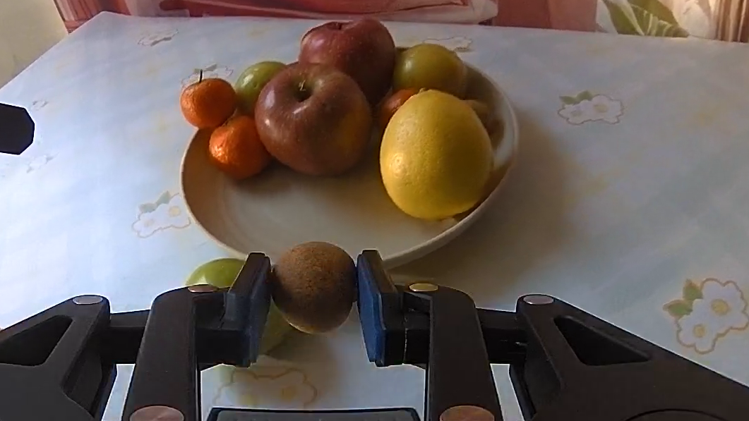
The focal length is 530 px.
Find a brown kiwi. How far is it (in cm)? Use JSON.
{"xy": [315, 273], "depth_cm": 12.5}
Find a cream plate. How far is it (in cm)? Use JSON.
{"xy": [276, 210], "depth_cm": 29.8}
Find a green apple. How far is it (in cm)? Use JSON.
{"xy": [245, 86], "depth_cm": 33.4}
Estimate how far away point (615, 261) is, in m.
0.221
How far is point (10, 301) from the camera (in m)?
0.286
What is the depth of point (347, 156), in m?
0.284
